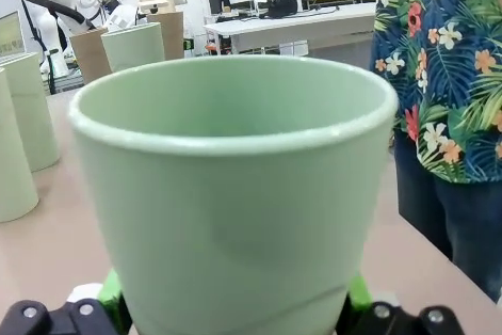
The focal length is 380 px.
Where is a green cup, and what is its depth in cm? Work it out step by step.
Position in the image: (132, 47)
Edges: (106, 53), (162, 40)
Size in the image = √((162 - 106)² + (53 - 40)²) = 57 px
Physical size ≈ 8.0 cm
Distance = focal length × physical size / size in the image = 380 × 8.0 / 57 = 53.3 cm
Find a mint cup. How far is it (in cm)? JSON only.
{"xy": [232, 170], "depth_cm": 5.6}
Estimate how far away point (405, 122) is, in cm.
53.9
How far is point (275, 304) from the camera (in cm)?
7.0
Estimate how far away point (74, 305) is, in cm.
9.2
